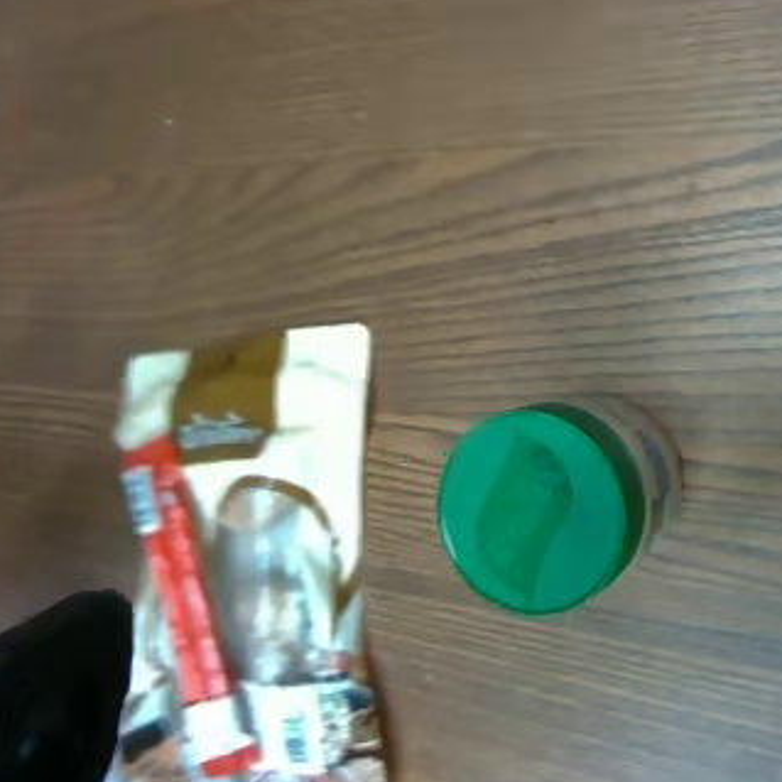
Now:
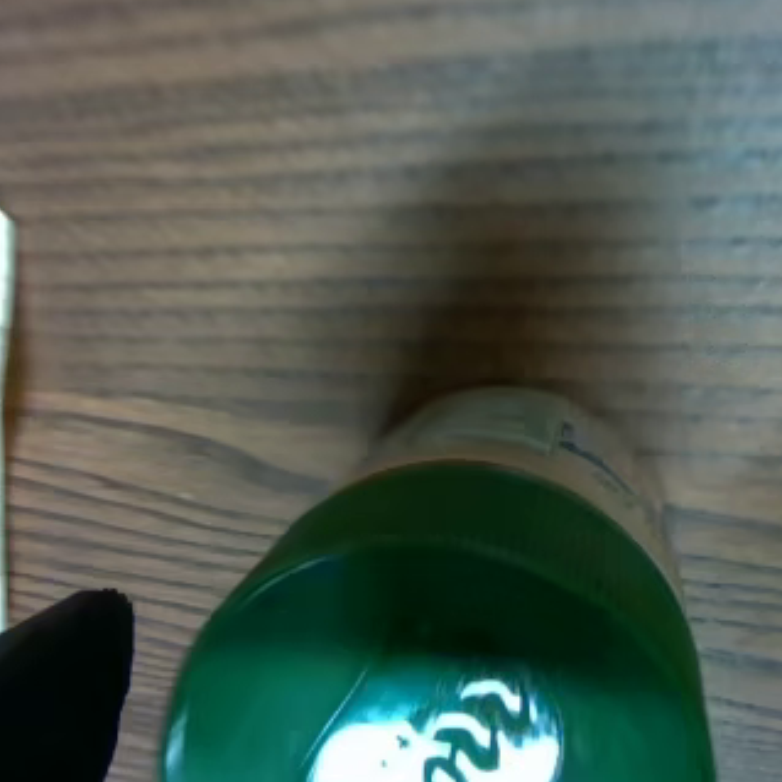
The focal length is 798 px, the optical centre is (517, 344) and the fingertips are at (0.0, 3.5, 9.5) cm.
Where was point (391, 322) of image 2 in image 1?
[542, 368]
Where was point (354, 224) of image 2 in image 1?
[523, 322]
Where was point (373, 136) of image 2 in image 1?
[531, 279]
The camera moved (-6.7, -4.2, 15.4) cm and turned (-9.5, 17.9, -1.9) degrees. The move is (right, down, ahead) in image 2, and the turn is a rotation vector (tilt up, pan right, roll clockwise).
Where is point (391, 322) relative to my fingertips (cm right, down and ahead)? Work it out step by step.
Match in image 1: (542, 368)
Lens distortion: small
With the camera's turn undone = (542, 368) rotated by (9.5, -17.9, 1.9) degrees = (287, 229)
Shift in x = 287 - 391 = -104 px
Pixels from centre = 287 - 517 = -230 px
Depth = (focal length × move right - pixels from centre × move ahead) / shift = (798 × (-6.7) - (-230) × 15.4) / (-104) = (-5346.6 - (-3542)) / (-104) = -1804.6 / (-104) = 17.4 cm
Right of the camera = (x - centre x) × depth / focal length = (391 - 517) × 17.4 / 798 = -2.7 cm
Down from the camera = (y - centre y) × depth / focal length = (322 - 344) × 17.4 / 798 = -0.5 cm
Offset = (right, down, depth) - fingertips = (-2.7, -0.5, 17.4) - (0.0, 3.5, 9.5) = (-2.7, -4.0, 7.9) cm
Would the fingertips close on that exact spot? no
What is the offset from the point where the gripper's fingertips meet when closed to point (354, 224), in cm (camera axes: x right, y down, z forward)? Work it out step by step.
Match in image 1: (523, 322)
Lens distortion: small
With the camera's turn undone = (523, 322) rotated by (9.5, -17.9, 1.9) degrees = (266, 178)
Shift in x = 266 - 354 = -88 px
Pixels from centre = 266 - 517 = -251 px
Depth = (focal length × move right - pixels from centre × move ahead) / shift = (798 × (-6.7) - (-251) × 15.4) / (-88) = (-5346.6 - (-3865.4)) / (-88) = -1481.2 / (-88) = 16.8 cm
Right of the camera = (x - centre x) × depth / focal length = (354 - 517) × 16.8 / 798 = -3.4 cm
Down from the camera = (y - centre y) × depth / focal length = (224 - 344) × 16.8 / 798 = -2.5 cm
Offset = (right, down, depth) - fingertips = (-3.4, -2.5, 16.8) - (0.0, 3.5, 9.5) = (-3.4, -6.0, 7.3) cm
Would the fingertips close on that exact spot? no
